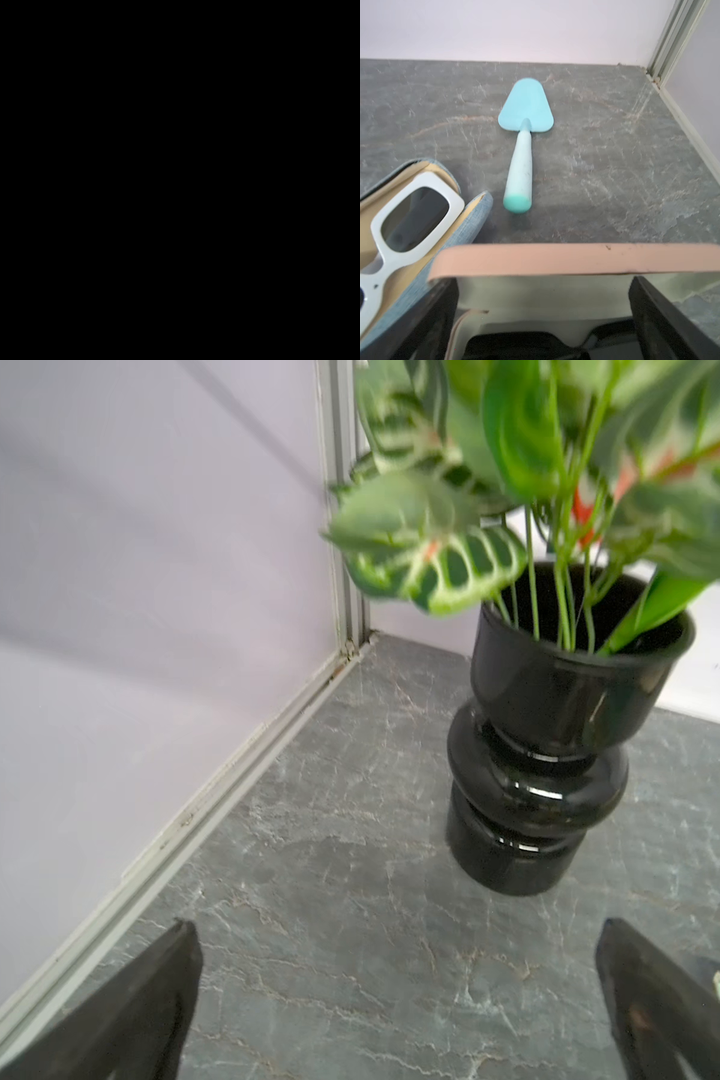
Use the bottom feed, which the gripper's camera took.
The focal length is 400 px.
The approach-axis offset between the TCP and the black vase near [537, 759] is 0.115 meters.
